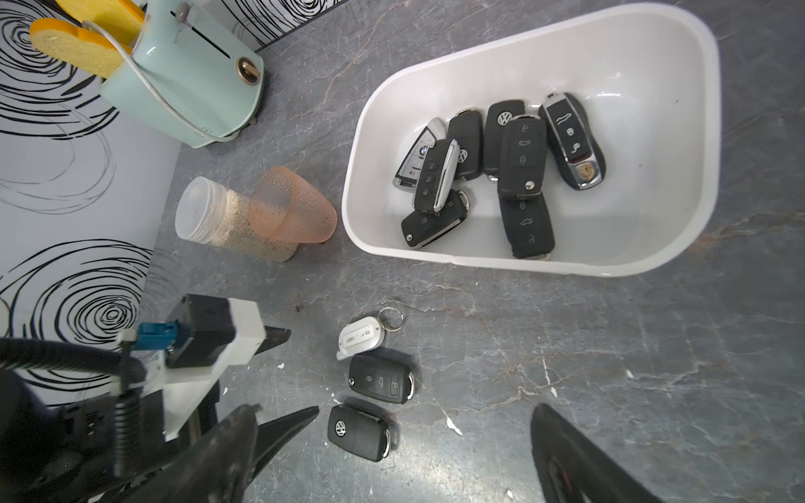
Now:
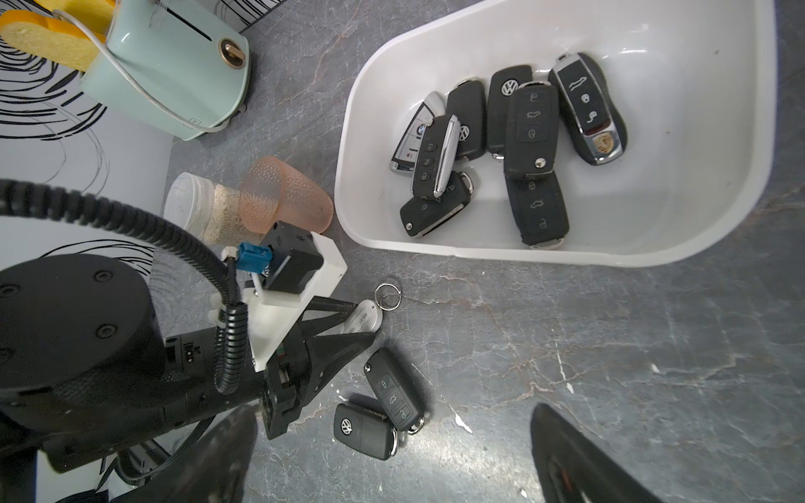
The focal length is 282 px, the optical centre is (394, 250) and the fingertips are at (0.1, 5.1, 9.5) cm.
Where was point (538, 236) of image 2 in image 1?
[527, 250]
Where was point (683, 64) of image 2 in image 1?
[652, 109]
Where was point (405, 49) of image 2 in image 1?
[412, 79]
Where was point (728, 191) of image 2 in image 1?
[685, 215]
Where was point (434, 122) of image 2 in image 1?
[436, 145]
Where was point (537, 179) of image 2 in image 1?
[527, 200]
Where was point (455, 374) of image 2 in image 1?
[448, 378]
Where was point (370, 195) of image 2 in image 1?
[374, 207]
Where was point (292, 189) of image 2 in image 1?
[302, 198]
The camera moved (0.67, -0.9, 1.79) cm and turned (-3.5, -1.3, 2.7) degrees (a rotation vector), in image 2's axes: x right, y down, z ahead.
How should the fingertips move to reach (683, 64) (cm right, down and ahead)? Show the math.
Match in image 1: (652, 109)
Lens distortion: small
Without the rotation = (652, 109) rotated by (3.5, 1.3, -2.7) degrees = (666, 70)
Parallax in x = 666 - 683 = -17 px
Pixels from centre = 666 - 394 = 272 px
Depth = (focal length * move right - pixels from centre * move ahead) / parallax = (282 * 0.67 - 272 * 1.79) / (-17) = (188.94 - 486.88) / (-17) = -297.94 / (-17) = 17.5 cm
Right of the camera ≈ 18.0 cm
Down from the camera ≈ -10.8 cm
From the fingertips = (right, down, depth) - fingertips = (18.0, -10.8, 17.5) - (0.1, 5.1, 9.5) = (17.9, -15.9, 8.0) cm
Is that point where the fingertips would close? no
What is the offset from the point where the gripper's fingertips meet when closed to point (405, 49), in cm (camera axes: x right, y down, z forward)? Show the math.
Match in image 1: (412, 79)
Lens distortion: small
Without the rotation = (412, 79) rotated by (3.5, 1.3, -2.7) degrees = (410, 53)
Parallax in x = 410 - 405 = 5 px, too small to triangulate
Depth by eye ≈ 23.4 cm
Right of the camera ≈ 0.9 cm
Down from the camera ≈ -15.6 cm
From the fingertips = (right, down, depth) - fingertips = (0.9, -15.6, 23.4) - (0.1, 5.1, 9.5) = (0.8, -20.7, 13.9) cm
Is that point where the fingertips would close? no
